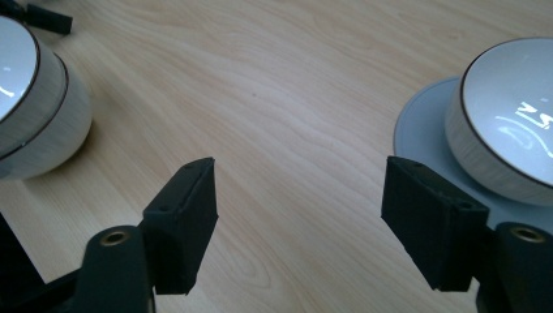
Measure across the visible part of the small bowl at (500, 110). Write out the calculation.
Physical size ≈ 10.1 cm
Edges: (498, 44), (498, 193)
Size in the image = 193 − 44 = 149 px
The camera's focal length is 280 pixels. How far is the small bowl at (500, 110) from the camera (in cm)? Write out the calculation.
Depth = focal length × physical size ÷ size in the image = 280 × 10.1 ÷ 149 = 19.0 cm
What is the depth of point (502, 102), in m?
0.182
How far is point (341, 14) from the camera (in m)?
0.318
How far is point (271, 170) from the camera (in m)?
0.249
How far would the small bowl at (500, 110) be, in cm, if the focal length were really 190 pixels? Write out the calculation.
Depth = focal length × physical size ÷ size in the image = 190 × 10.1 ÷ 149 = 12.9 cm
